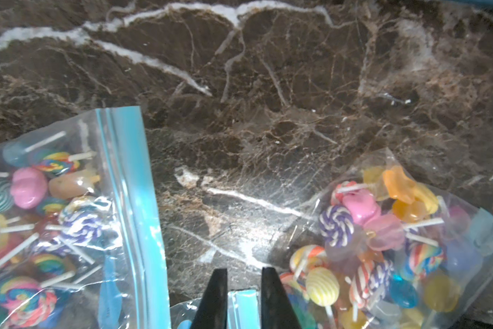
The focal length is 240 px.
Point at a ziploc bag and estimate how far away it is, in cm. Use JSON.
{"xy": [396, 253], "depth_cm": 14.0}
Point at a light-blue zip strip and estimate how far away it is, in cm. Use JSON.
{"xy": [124, 118], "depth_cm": 13.3}
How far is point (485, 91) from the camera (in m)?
0.14
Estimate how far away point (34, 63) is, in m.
0.15
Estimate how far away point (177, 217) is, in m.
0.17
